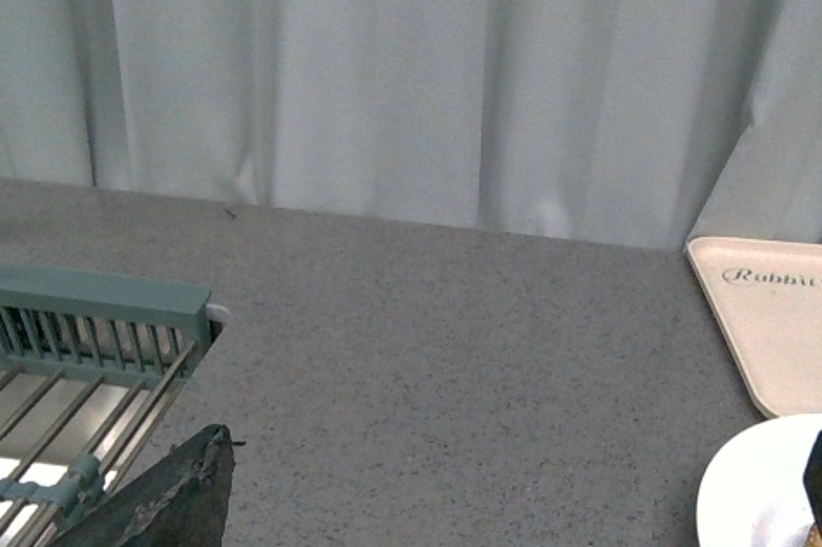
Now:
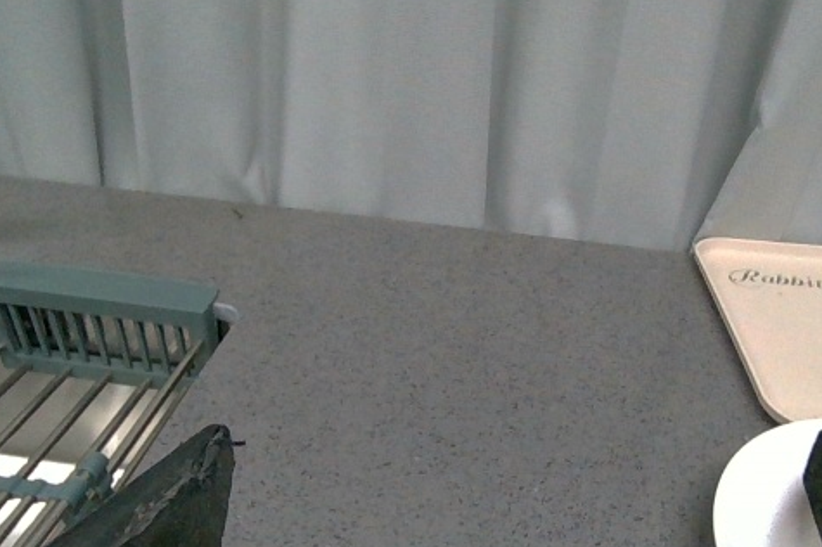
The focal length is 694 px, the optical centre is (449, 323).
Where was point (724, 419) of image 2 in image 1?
[717, 418]
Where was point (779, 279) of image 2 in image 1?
[772, 278]
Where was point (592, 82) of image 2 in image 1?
[585, 81]
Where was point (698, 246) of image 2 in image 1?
[691, 245]
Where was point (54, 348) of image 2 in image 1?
[46, 350]
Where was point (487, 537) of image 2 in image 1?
[479, 537]
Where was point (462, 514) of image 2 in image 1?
[455, 515]
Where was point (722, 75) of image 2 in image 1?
[714, 74]
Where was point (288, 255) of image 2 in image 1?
[281, 255]
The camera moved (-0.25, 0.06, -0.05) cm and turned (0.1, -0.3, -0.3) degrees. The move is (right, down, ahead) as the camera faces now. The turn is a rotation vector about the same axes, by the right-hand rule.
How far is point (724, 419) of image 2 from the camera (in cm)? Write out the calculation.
Same point in image 1: (717, 418)
Lens distortion: small
Without the rotation = (717, 418) rotated by (-0.1, 0.3, 0.3) degrees = (721, 421)
Shift in x = 721 - 724 = -3 px, too small to triangulate
Depth by eye: about 47.0 cm
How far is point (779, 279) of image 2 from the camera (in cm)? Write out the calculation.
Same point in image 1: (772, 278)
Lens distortion: small
Without the rotation = (772, 278) rotated by (-0.1, 0.3, 0.3) degrees = (777, 281)
Shift in x = 777 - 779 = -2 px, too small to triangulate
Depth by eye: about 64.2 cm
